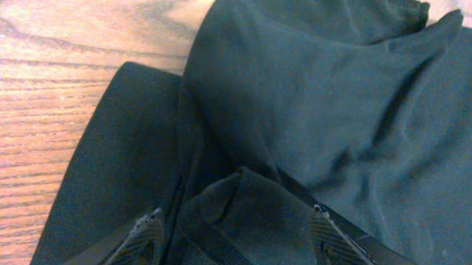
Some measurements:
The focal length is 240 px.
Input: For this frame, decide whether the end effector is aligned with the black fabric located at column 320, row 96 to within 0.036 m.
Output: Nope.
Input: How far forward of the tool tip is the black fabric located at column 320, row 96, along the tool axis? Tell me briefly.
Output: About 0.120 m.
